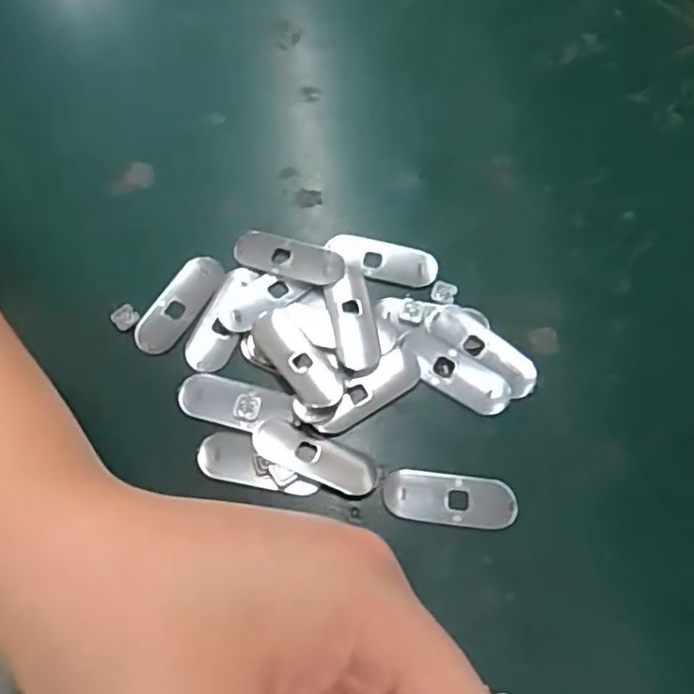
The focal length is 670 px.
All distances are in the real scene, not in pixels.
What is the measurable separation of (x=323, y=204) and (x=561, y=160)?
11.6 cm

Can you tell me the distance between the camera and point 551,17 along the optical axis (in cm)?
35.9

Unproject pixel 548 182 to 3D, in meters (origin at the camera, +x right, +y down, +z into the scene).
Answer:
(0.095, -0.077, 0.322)

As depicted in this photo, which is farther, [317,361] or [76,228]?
[76,228]

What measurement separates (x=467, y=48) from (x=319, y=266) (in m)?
0.15

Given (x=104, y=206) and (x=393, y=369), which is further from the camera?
(x=104, y=206)

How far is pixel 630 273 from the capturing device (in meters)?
0.30

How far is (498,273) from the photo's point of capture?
0.30 meters

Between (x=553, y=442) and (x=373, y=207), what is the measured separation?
13.1 centimetres

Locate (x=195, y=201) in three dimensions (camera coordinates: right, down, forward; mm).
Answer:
(-71, -67, 309)

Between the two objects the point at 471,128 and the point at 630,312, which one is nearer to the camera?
the point at 630,312

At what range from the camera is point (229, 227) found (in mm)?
304

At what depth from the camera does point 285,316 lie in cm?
28.6

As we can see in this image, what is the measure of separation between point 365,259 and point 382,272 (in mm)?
10

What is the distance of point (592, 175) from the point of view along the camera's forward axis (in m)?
0.33

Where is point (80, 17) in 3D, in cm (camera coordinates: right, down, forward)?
(-14.4, -17.8, 35.7)

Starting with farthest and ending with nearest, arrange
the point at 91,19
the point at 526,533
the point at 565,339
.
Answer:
the point at 91,19 → the point at 565,339 → the point at 526,533

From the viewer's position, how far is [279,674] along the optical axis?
0.12m

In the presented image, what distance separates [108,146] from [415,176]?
0.493 feet

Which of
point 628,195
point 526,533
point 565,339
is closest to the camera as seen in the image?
point 526,533

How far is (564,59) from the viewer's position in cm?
35.0

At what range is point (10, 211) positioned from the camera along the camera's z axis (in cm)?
30.9

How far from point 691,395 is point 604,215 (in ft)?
0.30
